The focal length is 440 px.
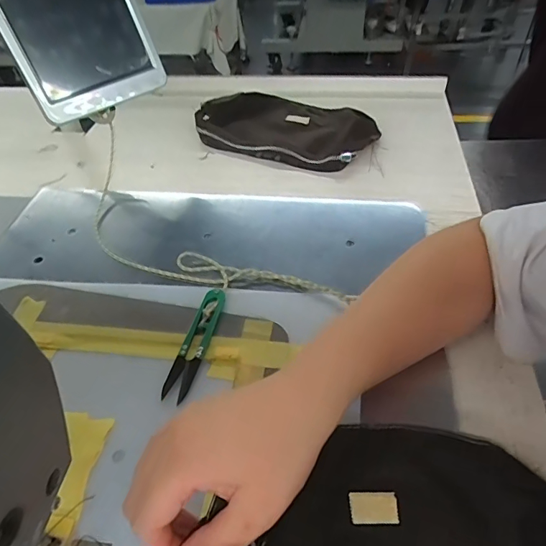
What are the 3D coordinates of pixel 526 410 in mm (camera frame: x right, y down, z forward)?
(189, 103, 329)

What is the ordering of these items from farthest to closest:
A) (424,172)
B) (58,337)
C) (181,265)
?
(424,172) → (181,265) → (58,337)

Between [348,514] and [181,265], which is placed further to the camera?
[181,265]

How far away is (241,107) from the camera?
2.155ft

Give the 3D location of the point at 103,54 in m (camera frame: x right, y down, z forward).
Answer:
(-0.191, -0.247, 0.497)

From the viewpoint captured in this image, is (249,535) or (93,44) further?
(93,44)

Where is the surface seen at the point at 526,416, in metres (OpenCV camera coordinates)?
(0.188, 0.106, 0.326)

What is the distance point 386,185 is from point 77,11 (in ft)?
1.30

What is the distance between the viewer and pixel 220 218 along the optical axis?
47.6 cm

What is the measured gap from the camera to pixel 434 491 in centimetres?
27.5

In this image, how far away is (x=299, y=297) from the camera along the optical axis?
0.40 metres

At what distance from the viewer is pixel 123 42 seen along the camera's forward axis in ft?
1.67

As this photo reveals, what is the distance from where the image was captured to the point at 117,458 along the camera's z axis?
311 millimetres

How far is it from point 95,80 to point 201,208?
18.8cm

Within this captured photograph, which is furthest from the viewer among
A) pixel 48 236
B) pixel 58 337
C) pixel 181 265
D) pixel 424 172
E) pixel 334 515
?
pixel 424 172

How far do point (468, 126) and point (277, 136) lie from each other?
1.69 meters

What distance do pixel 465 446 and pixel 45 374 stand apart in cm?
25.9

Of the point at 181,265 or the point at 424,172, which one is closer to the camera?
the point at 181,265

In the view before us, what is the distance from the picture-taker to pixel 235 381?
0.35 meters

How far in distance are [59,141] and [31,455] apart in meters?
0.63

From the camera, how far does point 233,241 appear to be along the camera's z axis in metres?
0.47

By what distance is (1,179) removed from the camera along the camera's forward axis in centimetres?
58.4

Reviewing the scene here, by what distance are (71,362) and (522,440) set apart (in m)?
0.35
